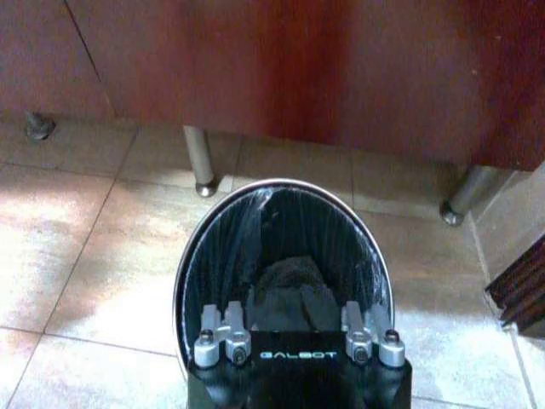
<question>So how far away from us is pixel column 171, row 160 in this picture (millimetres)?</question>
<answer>765 millimetres</answer>
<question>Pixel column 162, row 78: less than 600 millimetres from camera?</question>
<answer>Yes</answer>
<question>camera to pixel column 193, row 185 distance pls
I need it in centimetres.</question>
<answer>73.0 centimetres</answer>
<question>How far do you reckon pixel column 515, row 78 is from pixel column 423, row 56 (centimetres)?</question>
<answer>13.9 centimetres</answer>
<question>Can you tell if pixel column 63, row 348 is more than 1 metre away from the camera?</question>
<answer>No</answer>
